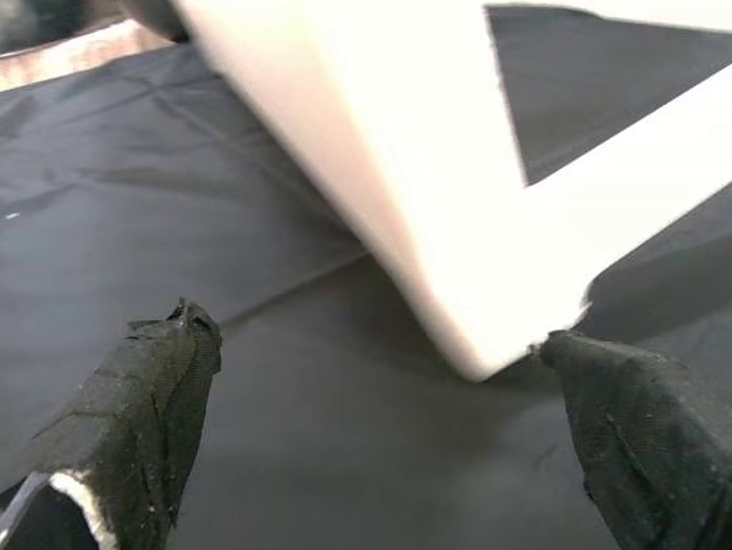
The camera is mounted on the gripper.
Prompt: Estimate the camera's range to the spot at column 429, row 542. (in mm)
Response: Approx. 136 mm

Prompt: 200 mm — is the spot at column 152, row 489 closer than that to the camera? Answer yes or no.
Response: Yes

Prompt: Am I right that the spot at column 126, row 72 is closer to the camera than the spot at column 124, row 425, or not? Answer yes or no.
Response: No

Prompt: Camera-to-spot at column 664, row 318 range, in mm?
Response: Approx. 188 mm

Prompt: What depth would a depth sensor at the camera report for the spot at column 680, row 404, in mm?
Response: Approx. 70 mm

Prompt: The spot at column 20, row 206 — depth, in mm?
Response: Approx. 318 mm

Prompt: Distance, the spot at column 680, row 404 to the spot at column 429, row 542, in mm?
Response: Approx. 86 mm

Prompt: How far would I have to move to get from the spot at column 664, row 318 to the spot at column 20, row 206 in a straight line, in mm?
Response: Approx. 341 mm

